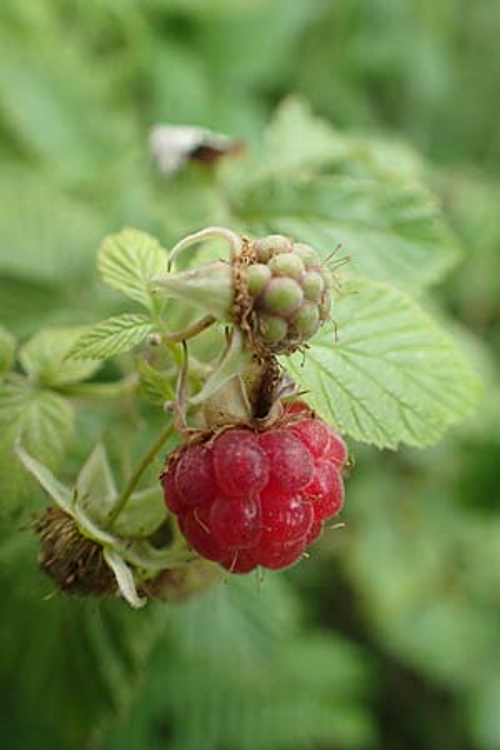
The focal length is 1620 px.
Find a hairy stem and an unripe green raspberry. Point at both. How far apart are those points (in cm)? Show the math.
Hairy stem: at (139, 474), depth: about 15.5 cm
Unripe green raspberry: at (257, 289), depth: about 14.1 cm
Offset in the image plane: about 2.0 cm
Depth offset = 15.5 - 14.1 = 1.4 cm
Distance = sqrt(offset in the image plane^2 + depth offset^2) = sqrt(2.0^2 + 1.4^2) = 2.4 cm
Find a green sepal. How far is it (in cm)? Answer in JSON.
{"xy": [200, 289], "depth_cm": 14.1}
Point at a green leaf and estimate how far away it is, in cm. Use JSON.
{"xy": [357, 224], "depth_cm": 20.2}
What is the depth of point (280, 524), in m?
0.146
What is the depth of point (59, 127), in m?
0.272
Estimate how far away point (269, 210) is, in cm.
21.1
